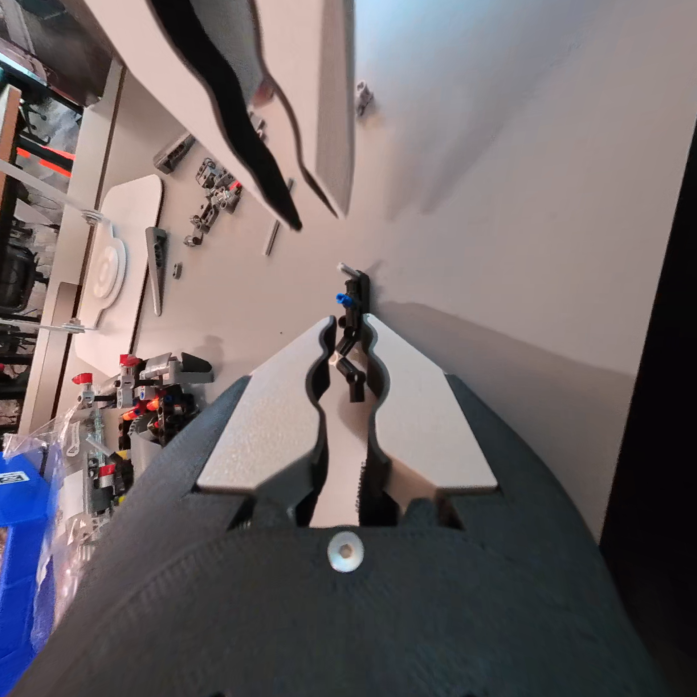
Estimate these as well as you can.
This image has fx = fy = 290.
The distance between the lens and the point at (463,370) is 5.2 inches.
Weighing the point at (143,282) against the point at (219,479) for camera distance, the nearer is the point at (219,479).
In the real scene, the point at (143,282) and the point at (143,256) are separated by 1.1 inches, point to point.
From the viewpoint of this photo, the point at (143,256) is 12.3 inches away.
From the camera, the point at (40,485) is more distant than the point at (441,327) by 9.8 inches.
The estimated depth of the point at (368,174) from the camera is 6.7 inches.
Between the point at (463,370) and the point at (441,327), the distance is 0.9 inches.
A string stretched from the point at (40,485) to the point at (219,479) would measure 20.6 inches.
